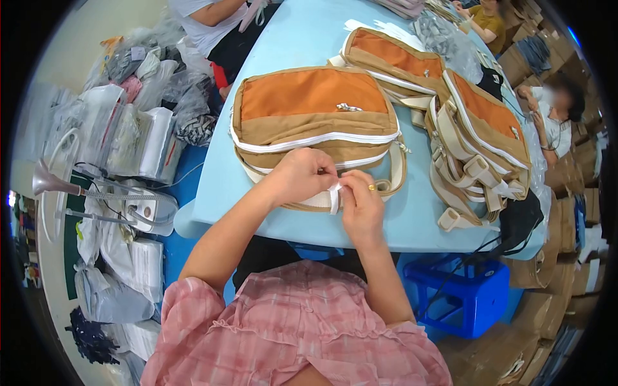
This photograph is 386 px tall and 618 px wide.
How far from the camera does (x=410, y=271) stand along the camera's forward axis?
1.01 m

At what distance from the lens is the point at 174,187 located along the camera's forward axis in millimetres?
1069

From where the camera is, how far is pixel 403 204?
0.34 m

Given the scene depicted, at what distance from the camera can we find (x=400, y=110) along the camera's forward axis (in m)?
0.39

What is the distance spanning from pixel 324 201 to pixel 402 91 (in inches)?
12.32

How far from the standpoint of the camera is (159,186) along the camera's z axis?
106.1 cm

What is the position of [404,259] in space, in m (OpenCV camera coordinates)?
(0.581, 0.419, 1.109)

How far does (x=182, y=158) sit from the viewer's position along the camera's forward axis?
3.586ft

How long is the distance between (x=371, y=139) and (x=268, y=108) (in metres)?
0.18

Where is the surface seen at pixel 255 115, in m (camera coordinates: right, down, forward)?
(-0.093, -0.127, 0.292)

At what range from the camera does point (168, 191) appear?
107.7 centimetres

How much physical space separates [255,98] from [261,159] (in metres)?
0.11

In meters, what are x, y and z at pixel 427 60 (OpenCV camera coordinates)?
(0.321, -0.370, 0.387)

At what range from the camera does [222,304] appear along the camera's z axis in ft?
0.78

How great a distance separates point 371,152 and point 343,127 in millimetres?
64

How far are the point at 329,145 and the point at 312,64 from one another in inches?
9.89

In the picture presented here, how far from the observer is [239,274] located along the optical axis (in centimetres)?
53.0
